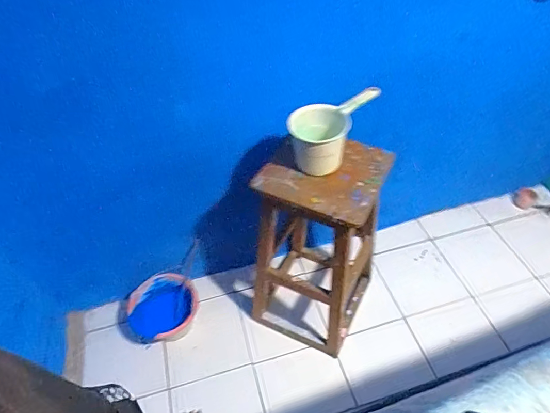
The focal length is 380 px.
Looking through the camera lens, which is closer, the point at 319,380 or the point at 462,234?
the point at 319,380

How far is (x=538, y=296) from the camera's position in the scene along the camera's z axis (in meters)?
1.448

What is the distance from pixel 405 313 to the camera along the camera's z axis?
4.787 feet

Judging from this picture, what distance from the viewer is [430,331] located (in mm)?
1405

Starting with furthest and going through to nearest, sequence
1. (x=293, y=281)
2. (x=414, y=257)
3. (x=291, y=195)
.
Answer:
(x=414, y=257) → (x=293, y=281) → (x=291, y=195)

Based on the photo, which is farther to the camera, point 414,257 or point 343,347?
point 414,257

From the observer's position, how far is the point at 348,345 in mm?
1382

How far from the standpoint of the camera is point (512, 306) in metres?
1.438

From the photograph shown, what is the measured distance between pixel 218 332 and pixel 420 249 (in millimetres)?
904

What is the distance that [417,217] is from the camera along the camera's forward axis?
5.703ft

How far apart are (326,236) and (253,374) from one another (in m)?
0.574

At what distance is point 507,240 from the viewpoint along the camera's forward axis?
162.8cm

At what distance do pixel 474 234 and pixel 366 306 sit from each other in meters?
0.617

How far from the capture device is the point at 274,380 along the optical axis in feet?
4.379

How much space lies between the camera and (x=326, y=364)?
1334 millimetres

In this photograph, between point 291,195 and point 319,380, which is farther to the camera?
point 319,380

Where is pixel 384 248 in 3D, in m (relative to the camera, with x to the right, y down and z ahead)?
(0.475, 0.179, 1.645)

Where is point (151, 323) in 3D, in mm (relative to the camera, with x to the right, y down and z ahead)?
(-424, 401, 1310)

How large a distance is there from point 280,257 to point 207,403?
614 mm

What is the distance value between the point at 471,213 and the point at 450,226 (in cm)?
12.6

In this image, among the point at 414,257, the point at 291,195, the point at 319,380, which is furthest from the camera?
the point at 414,257

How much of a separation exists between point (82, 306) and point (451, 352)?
1.362m

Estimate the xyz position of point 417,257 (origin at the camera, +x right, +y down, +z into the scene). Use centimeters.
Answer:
(59.9, 21.4, 160.2)
